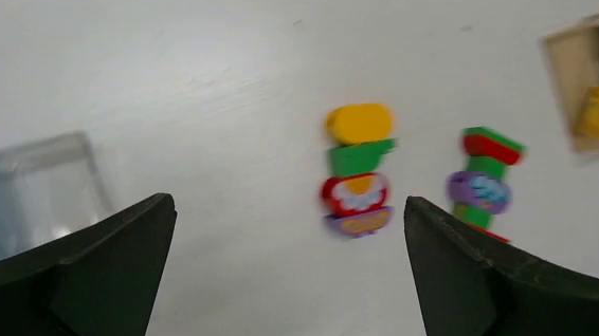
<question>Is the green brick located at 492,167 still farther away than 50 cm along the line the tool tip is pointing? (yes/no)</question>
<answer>no</answer>
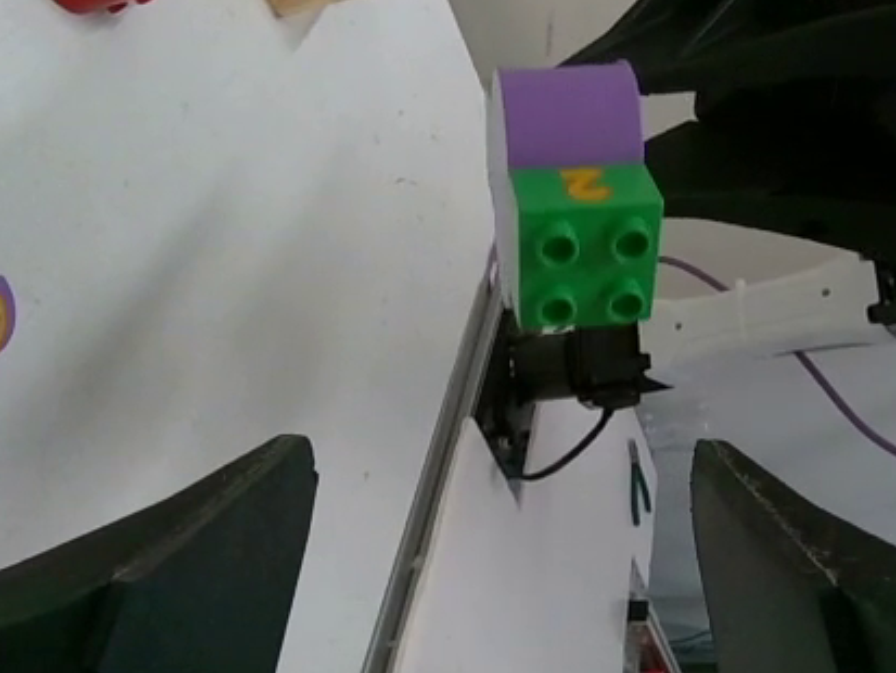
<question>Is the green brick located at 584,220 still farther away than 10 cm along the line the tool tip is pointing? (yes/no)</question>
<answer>no</answer>
